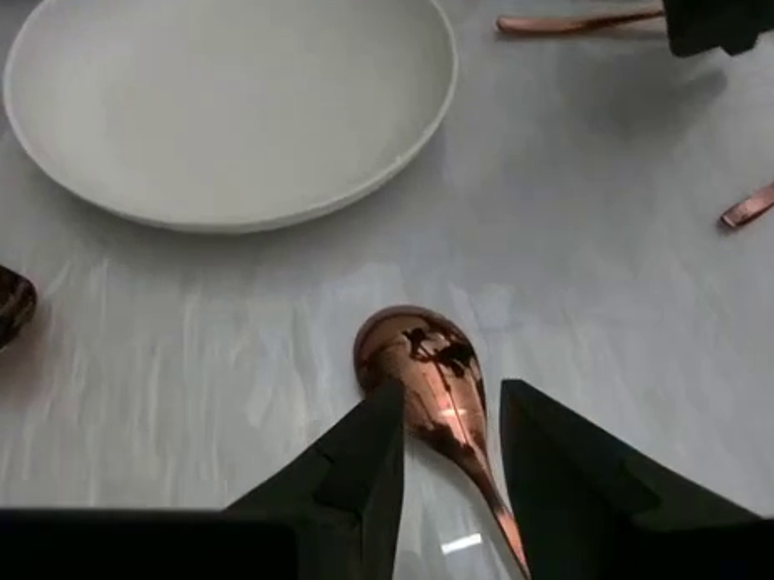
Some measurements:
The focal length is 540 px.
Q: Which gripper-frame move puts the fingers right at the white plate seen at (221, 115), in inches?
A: 3.7 left / 1.9 up / 6.6 forward
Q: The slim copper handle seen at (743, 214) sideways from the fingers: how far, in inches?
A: 5.6 right
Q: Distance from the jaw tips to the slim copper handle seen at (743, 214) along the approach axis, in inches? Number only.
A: 5.7
